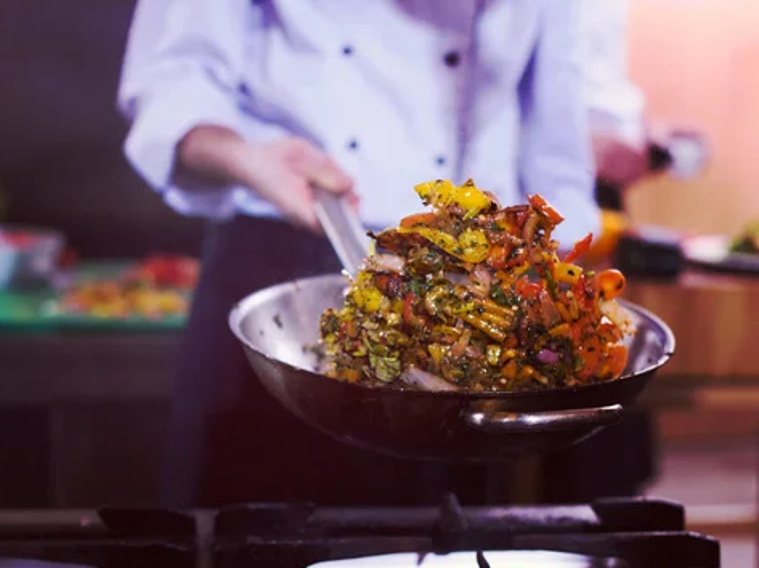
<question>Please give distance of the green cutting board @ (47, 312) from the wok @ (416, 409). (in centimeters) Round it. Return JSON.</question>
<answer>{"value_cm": 101}</answer>
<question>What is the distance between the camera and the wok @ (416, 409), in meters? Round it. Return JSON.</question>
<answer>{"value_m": 1.15}</answer>
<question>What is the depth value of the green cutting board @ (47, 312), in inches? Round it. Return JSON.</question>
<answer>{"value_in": 81}</answer>
